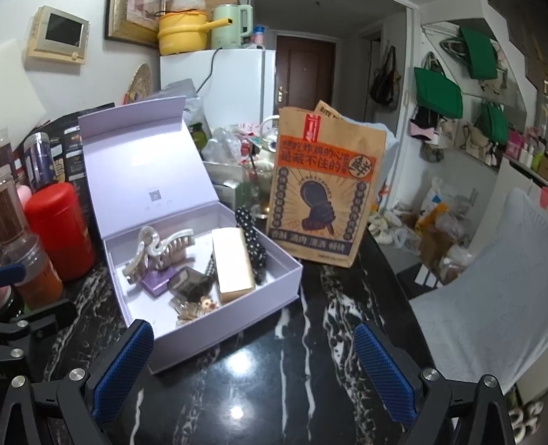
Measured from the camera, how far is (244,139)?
79.1 cm

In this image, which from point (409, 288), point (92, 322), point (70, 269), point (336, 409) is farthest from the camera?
point (409, 288)

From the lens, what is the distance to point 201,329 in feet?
0.758

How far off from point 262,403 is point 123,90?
104.8 cm

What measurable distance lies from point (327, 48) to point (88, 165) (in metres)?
3.959

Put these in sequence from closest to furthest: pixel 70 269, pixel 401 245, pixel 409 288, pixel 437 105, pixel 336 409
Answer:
1. pixel 336 409
2. pixel 70 269
3. pixel 409 288
4. pixel 437 105
5. pixel 401 245

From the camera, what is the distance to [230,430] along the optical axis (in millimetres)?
171

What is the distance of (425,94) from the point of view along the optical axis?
133.2cm

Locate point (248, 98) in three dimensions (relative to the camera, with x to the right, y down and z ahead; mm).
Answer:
(-101, -549, 973)

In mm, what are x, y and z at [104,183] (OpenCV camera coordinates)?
(-290, -76, 349)

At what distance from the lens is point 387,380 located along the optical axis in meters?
0.072

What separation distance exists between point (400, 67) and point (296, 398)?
7.543 ft

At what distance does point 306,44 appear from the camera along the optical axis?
303.4 centimetres

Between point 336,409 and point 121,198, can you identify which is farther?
point 121,198

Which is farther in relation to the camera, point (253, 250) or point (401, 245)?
point (401, 245)

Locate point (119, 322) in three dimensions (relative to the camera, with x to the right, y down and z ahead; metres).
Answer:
(-0.208, 0.131, 0.261)

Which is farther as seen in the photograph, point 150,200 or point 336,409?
point 150,200

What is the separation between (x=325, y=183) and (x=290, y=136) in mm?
84

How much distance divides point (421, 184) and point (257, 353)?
2182mm

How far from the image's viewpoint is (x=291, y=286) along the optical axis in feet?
1.016

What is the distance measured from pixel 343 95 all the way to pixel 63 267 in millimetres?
3758

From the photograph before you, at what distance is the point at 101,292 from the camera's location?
29.9 cm

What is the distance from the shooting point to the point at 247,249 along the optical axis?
0.344m
